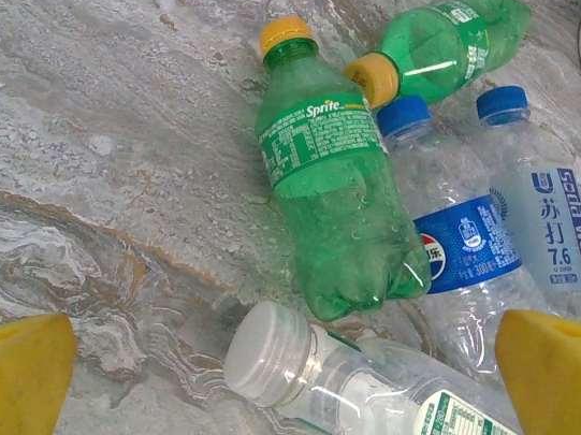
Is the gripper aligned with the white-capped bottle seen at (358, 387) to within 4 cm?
Nope.
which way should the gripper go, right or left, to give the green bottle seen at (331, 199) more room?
Left.
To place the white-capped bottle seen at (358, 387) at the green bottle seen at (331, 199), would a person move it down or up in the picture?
Up.
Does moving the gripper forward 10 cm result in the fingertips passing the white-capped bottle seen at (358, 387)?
Yep.
